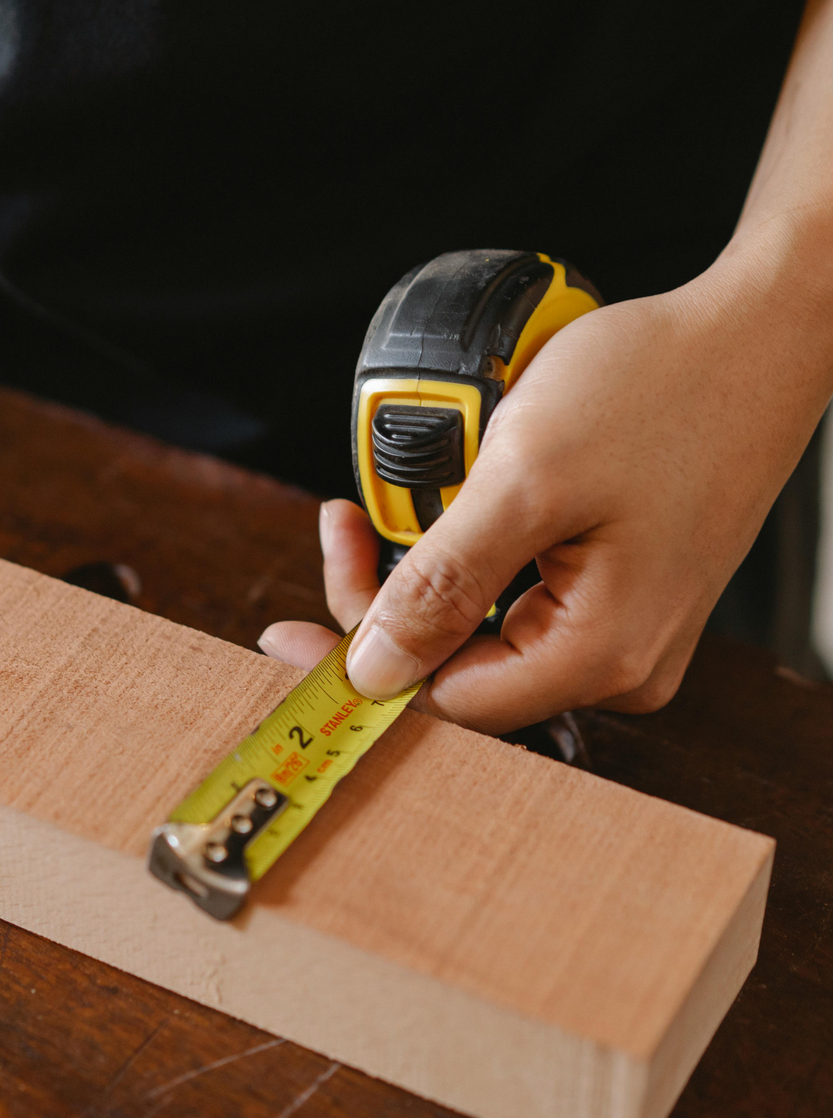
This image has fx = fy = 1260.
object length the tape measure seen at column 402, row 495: 18 cm
